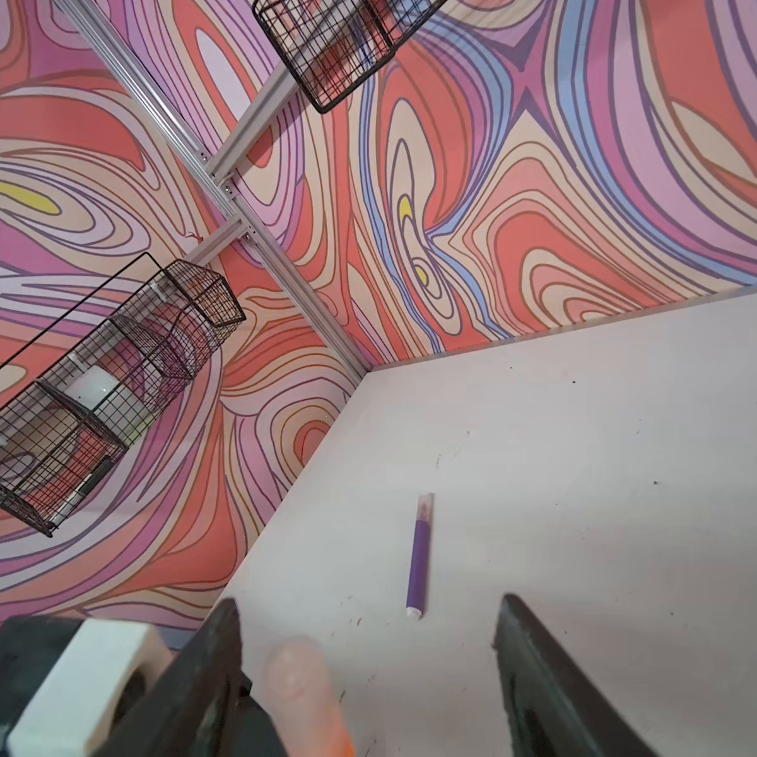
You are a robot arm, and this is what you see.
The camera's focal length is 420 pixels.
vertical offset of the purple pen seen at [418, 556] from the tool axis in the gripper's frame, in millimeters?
Down 269 mm.
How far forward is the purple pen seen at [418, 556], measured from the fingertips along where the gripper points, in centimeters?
25.4 cm.
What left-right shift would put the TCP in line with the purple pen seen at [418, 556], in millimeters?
Right 64 mm.
